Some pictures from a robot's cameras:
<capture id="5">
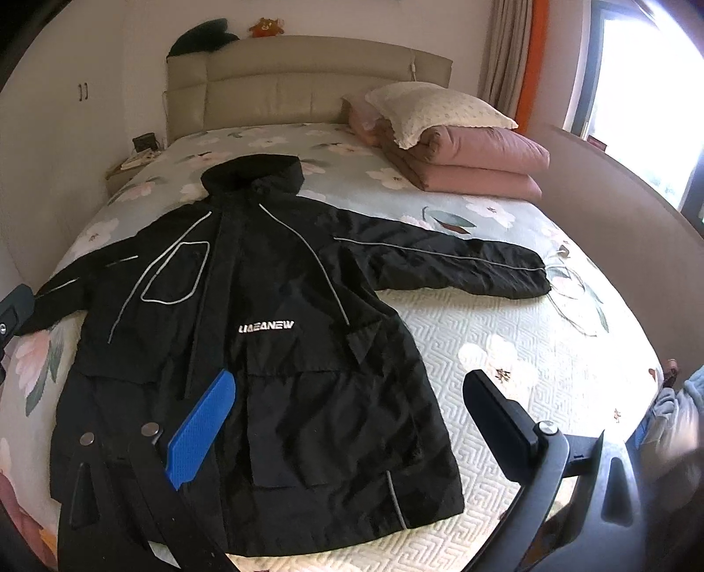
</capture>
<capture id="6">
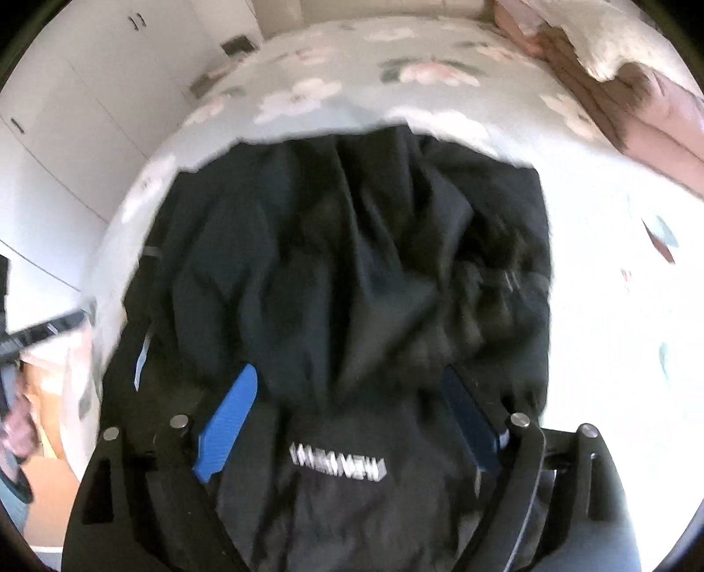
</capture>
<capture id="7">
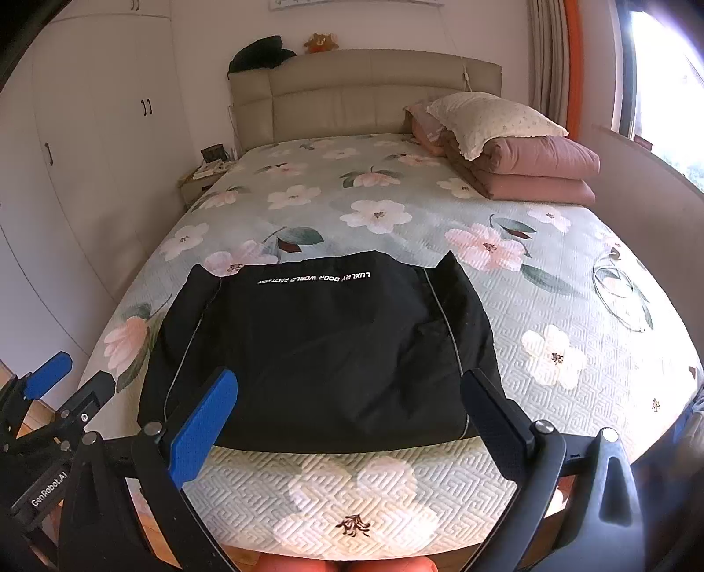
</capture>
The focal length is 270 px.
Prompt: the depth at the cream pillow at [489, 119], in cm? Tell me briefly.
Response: The depth is 76.4 centimeters.

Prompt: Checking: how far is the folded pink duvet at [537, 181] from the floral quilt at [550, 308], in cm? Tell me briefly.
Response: Just about 60.7 centimeters.

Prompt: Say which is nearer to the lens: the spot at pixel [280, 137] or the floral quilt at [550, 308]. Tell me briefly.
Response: That would be the floral quilt at [550, 308].

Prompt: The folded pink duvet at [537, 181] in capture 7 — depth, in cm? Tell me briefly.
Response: The depth is 76.2 centimeters.

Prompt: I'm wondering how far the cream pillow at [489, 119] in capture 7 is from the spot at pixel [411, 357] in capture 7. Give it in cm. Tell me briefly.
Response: Straight line: 95.7 centimeters.

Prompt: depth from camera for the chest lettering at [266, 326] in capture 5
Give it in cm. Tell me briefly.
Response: The depth is 35.2 centimeters.

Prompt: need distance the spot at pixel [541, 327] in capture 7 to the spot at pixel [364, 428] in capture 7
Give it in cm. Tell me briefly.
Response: Straight line: 38.7 centimeters.

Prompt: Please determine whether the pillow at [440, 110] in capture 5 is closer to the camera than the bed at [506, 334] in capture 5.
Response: No.

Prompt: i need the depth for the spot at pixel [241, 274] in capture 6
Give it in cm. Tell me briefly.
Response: It's about 18.2 centimeters away.

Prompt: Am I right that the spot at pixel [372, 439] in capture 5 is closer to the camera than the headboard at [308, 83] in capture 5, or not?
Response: Yes.

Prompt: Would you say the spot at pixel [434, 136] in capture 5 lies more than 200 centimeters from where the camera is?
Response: No.

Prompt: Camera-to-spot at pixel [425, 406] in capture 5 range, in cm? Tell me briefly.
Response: Estimated at 28.6 centimeters.

